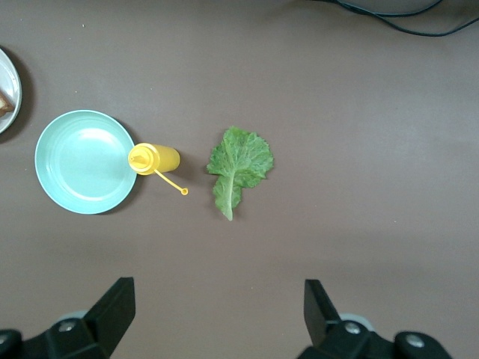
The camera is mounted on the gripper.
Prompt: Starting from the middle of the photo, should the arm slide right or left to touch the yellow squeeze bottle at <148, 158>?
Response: left

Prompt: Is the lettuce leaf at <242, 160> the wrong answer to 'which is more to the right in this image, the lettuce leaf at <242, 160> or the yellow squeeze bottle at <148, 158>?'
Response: no

